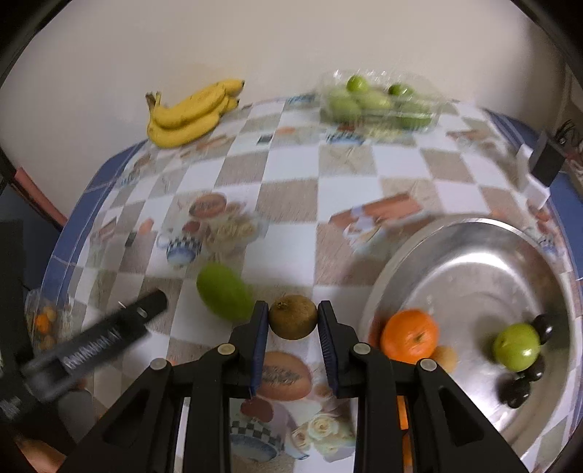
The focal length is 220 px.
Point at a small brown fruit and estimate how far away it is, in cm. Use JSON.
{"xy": [292, 317], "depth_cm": 11.2}
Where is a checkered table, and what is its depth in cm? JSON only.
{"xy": [292, 189], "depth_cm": 23.6}
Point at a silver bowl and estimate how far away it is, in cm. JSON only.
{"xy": [474, 261], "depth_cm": 15.1}
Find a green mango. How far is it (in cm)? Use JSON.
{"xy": [223, 297], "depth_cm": 16.0}
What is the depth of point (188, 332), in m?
0.182
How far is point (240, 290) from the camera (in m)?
0.167
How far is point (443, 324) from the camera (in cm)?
13.9
